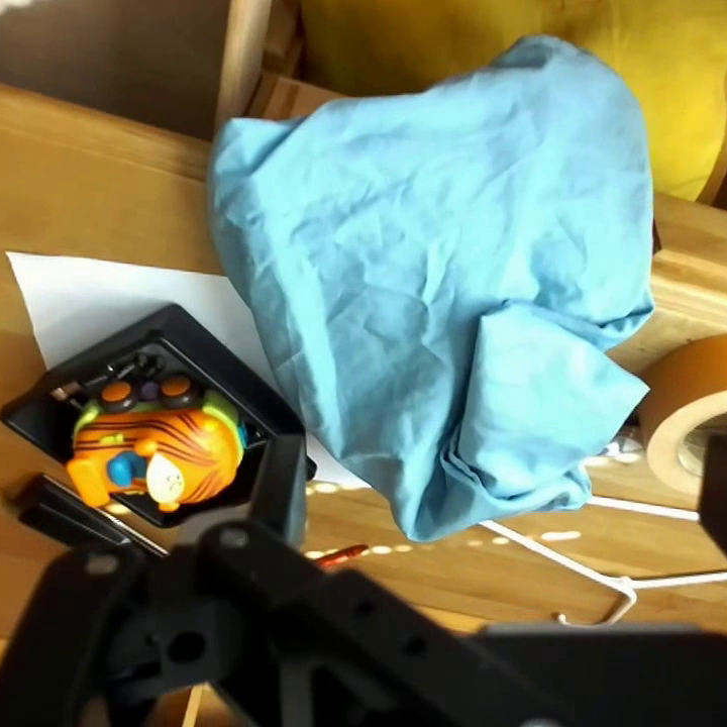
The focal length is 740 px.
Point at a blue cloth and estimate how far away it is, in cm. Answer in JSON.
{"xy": [440, 253], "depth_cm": 41.0}
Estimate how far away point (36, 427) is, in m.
0.53
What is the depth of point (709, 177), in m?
0.71
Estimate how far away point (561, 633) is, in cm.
9.6
